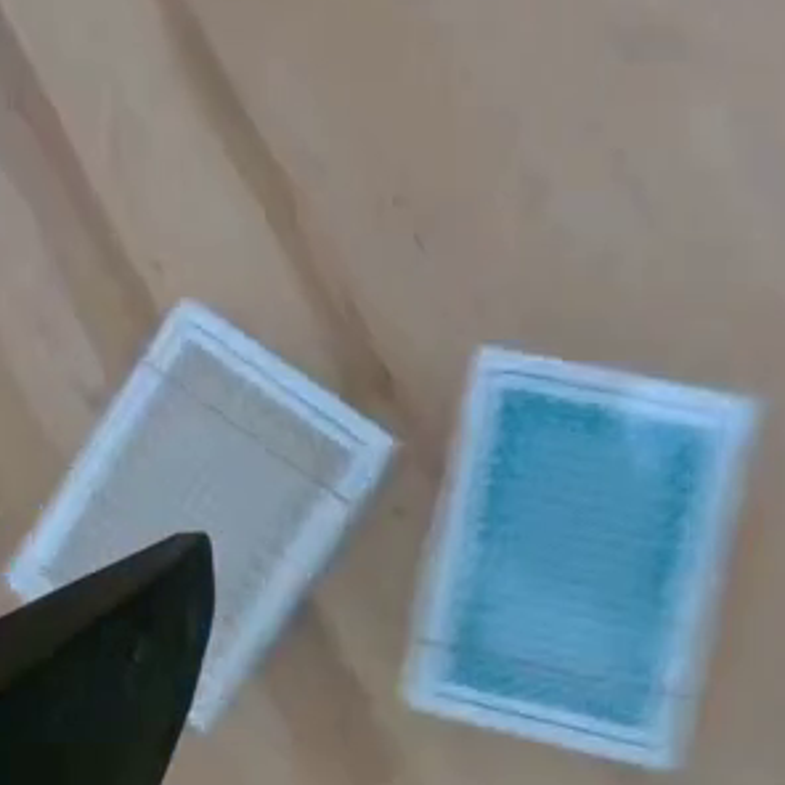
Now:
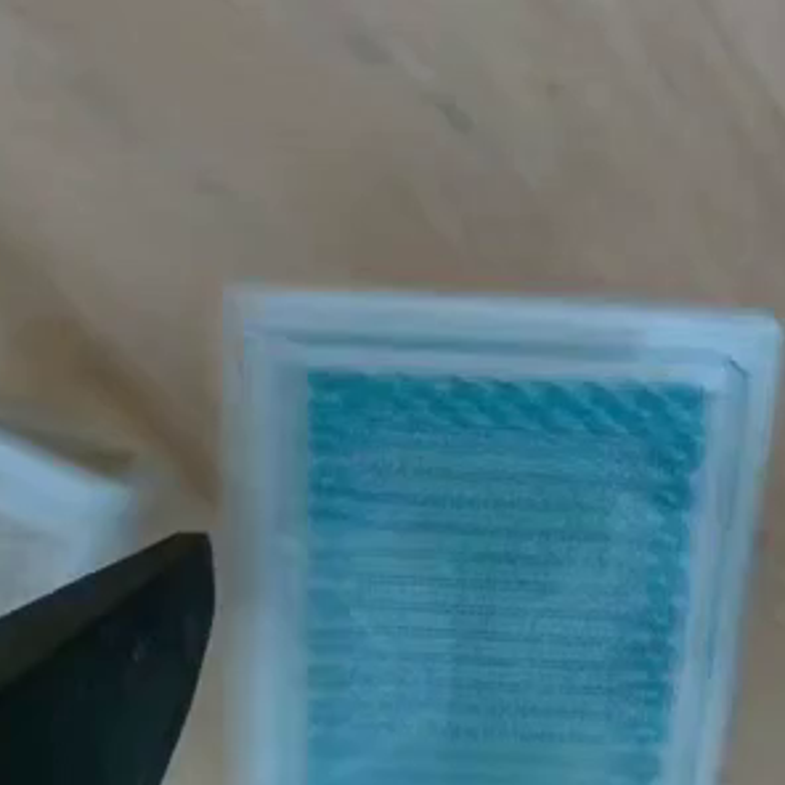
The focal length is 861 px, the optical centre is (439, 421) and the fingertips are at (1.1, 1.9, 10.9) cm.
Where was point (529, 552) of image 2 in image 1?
[603, 506]
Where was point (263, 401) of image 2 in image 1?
[479, 405]
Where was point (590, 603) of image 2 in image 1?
[633, 541]
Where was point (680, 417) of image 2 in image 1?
[700, 442]
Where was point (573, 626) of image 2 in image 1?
[621, 554]
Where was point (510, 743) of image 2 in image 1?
[576, 621]
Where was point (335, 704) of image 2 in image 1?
[482, 581]
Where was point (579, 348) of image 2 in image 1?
[650, 400]
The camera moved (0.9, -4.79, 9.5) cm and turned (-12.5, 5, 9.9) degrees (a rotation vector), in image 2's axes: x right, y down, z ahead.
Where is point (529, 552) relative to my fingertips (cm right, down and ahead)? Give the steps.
Match in image 1: (603, 506)
Lens distortion: small
With the camera's turn undone = (603, 506) rotated by (12.5, -5, -9.9) degrees = (523, 295)
Shift in y = 295 − 552 = -257 px
Pixels from centre = 295 − 421 = -126 px
Depth = (focal length × move down − pixels from centre × move ahead) ÷ shift = (861 × (-4.79) − (-126) × 9.5) ÷ (-257) = (-4124.19 − (-1197)) ÷ (-257) = -2927.19 ÷ (-257) = 11.4 cm
Right of the camera = (x − centre x) × depth ÷ focal length = (529 − 439) × 11.4 ÷ 861 = 1.2 cm
Down from the camera = (y − centre y) × depth ÷ focal length = (552 − 421) × 11.4 ÷ 861 = 1.7 cm
Offset = (right, down, depth) − fingertips = (1.2, 1.7, 11.4) − (1.1, 1.9, 10.9) = (0.1, -0.2, 0.5) cm
Between the fingers? yes
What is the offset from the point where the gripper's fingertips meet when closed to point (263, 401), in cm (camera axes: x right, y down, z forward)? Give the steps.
Match in image 1: (479, 405)
Lens distortion: small
With the camera's turn undone = (479, 405) rotated by (12.5, -5, -9.9) degrees = (384, 214)
Shift in y = 214 − 401 = -187 px
Pixels from centre = 214 − 421 = -207 px
Depth = (focal length × move down − pixels from centre × move ahead) ÷ shift = (861 × (-4.79) − (-207) × 9.5) ÷ (-187) = (-4124.19 − (-1966.5)) ÷ (-187) = -2157.69 ÷ (-187) = 11.5 cm
Right of the camera = (x − centre x) × depth ÷ focal length = (263 − 439) × 11.5 ÷ 861 = -2.4 cm
Down from the camera = (y − centre y) × depth ÷ focal length = (401 − 421) × 11.5 ÷ 861 = -0.3 cm
Offset = (right, down, depth) − fingertips = (-2.4, -0.3, 11.5) − (1.1, 1.9, 10.9) = (-3.5, -2.2, 0.6) cm
Between the fingers? maybe
